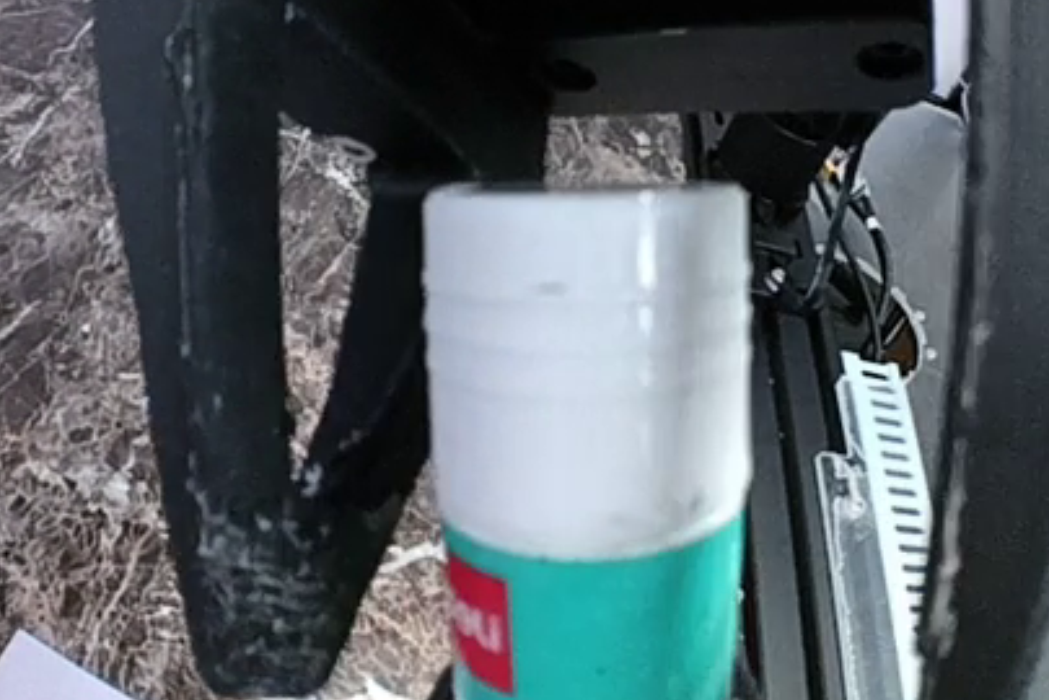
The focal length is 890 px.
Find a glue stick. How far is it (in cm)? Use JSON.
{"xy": [586, 317], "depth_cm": 5.5}
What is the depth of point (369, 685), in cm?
27.8
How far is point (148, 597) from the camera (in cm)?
27.1
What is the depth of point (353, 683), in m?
0.277
